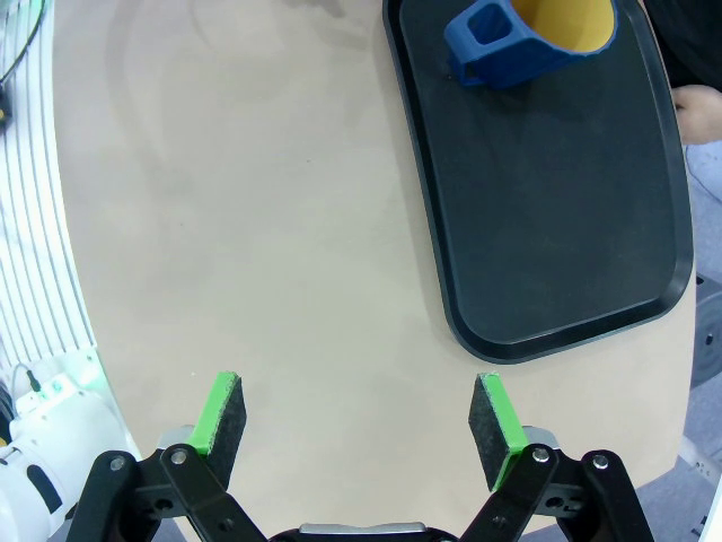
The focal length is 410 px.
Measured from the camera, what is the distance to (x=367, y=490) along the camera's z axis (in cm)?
35.8

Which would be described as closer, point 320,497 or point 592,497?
point 592,497

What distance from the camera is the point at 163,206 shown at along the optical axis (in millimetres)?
306

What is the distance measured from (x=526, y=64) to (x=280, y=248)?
22.3cm

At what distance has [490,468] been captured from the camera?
10.6 cm

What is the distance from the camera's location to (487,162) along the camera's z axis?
301 mm

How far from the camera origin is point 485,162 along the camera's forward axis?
0.989ft

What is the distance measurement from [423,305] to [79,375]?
47.8cm

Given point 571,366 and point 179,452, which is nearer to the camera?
point 179,452

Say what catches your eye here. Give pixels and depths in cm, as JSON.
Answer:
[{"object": "mug", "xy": [530, 41], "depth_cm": 17.6}, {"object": "tray", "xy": [565, 225], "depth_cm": 31.1}]

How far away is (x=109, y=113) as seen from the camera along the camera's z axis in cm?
28.9

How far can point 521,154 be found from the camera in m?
0.301

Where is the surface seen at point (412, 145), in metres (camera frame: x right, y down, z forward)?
(0.037, -0.101, 0.289)

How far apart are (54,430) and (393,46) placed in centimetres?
55.0

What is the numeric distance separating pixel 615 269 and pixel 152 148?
0.414 meters

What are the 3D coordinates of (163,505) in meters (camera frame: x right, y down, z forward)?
(-0.051, 0.057, 0.084)

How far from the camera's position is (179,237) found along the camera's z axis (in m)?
0.311

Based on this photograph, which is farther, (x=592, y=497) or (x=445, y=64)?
(x=445, y=64)
